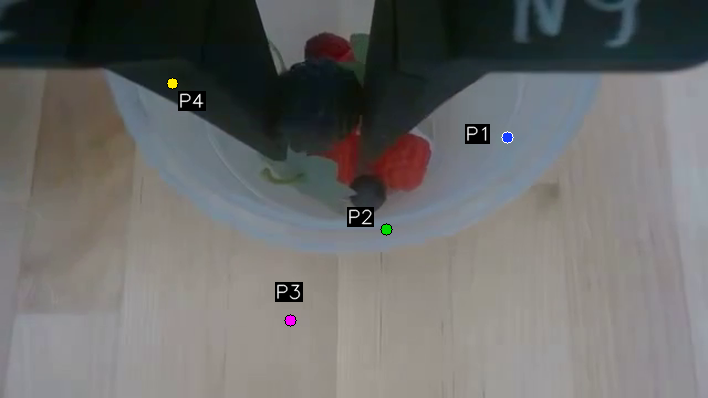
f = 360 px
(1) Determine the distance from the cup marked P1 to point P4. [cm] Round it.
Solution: It comes to 14 centimeters.
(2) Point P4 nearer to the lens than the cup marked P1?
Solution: Yes.
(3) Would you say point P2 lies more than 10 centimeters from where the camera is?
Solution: Yes.
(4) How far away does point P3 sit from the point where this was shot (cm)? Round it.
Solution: It's 15 centimeters away.
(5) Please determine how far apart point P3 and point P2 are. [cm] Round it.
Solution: I'd say 5 centimeters.
